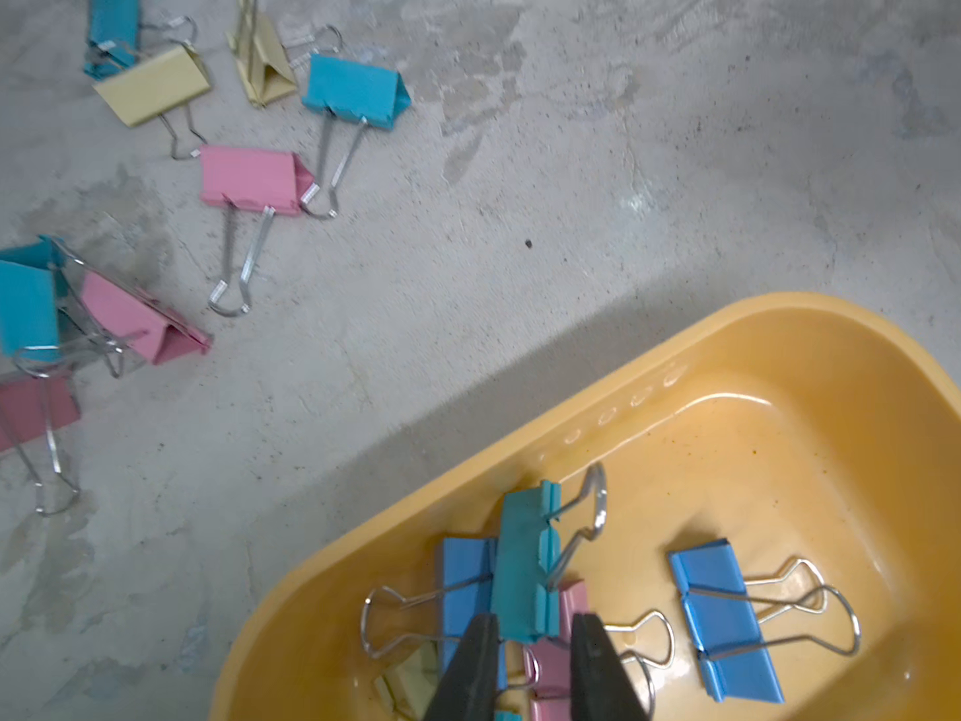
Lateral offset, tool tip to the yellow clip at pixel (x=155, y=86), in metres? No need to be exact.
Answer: Roughly 0.21 m left.
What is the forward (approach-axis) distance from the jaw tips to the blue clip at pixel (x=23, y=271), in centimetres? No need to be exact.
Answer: About 13 cm.
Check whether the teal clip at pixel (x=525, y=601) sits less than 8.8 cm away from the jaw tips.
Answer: Yes.
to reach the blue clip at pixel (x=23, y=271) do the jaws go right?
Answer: No.
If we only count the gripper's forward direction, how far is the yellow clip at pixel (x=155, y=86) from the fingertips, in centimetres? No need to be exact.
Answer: Still 22 cm.
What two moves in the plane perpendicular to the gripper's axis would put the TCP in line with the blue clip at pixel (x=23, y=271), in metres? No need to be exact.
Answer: You'd move 0.22 m left and 0.04 m up.
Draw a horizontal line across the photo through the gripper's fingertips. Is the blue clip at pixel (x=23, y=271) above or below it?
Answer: In the photo, the blue clip at pixel (x=23, y=271) is above the gripper's fingertips.
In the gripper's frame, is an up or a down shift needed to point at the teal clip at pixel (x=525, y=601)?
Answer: It's down in the gripper's frame.
